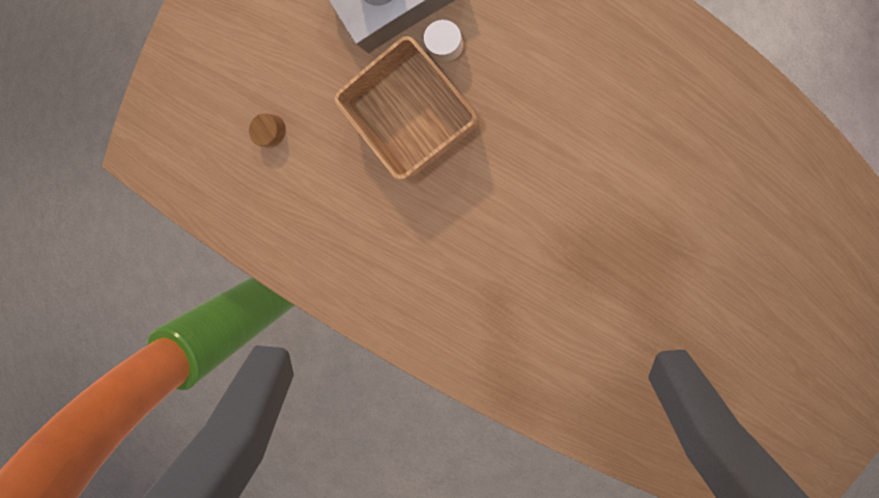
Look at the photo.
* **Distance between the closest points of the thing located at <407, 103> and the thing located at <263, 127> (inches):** 3 in
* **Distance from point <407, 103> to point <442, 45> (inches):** 3 in
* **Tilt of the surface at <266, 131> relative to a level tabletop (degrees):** 0 degrees
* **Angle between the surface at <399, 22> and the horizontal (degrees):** 89 degrees
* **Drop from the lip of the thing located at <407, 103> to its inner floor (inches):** 2 in
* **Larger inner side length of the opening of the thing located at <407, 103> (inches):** 4 in
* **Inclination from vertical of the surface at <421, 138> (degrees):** 90 degrees
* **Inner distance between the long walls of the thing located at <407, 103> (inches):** 3 in
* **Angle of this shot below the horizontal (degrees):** 76 degrees
